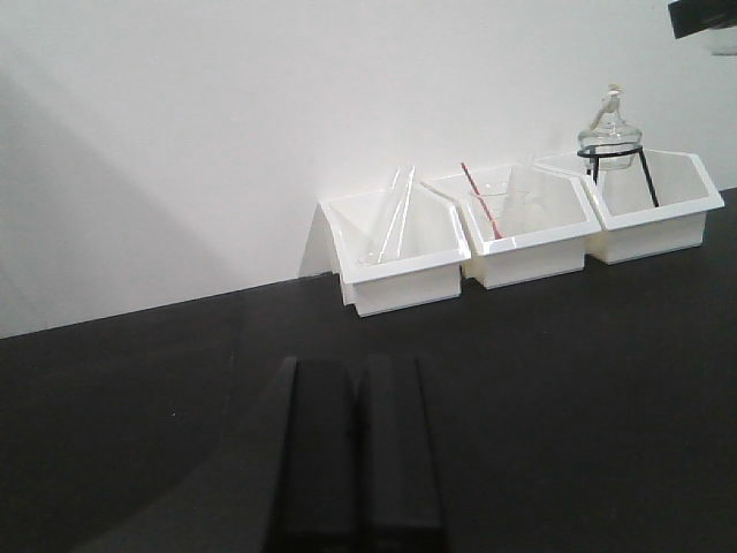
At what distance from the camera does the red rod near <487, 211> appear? about 83.8 cm
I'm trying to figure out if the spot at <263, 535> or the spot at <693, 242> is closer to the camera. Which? the spot at <263, 535>
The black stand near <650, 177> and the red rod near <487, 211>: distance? about 21.4 cm
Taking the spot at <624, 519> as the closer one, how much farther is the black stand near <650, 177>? about 42.9 cm
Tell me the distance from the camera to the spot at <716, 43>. about 90.0 cm
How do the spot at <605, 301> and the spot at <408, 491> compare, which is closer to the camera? the spot at <408, 491>
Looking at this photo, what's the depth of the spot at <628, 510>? about 33.8 cm
